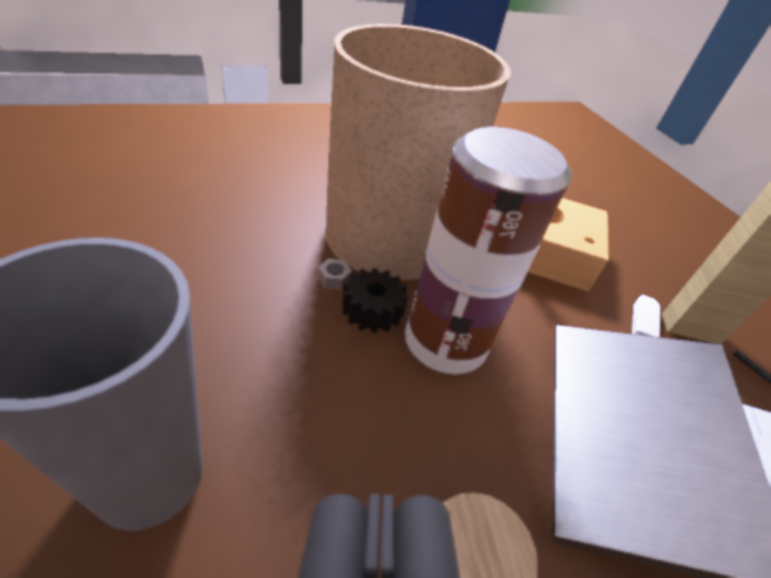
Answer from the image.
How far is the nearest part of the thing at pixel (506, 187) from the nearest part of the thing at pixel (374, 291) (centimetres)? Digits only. 0.5
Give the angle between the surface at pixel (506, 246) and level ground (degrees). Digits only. 90
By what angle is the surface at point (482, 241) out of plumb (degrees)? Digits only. 0
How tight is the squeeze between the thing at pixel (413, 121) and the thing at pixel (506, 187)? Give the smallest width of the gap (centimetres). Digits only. 3.2
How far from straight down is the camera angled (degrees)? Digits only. 46
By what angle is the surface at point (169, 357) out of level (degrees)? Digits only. 86
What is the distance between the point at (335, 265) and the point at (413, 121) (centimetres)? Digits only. 11.6
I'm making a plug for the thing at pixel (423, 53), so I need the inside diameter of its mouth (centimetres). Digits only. 9.7
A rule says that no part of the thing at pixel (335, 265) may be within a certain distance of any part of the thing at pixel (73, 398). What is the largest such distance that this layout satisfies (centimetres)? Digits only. 12.6
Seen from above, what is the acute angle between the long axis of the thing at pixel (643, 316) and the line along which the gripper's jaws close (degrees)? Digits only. 66
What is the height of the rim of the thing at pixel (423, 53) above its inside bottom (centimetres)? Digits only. 13.4
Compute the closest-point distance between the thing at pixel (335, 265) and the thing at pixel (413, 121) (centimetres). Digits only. 0.7
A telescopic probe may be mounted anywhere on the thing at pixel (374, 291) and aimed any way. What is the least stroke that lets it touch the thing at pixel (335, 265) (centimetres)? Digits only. 0.6
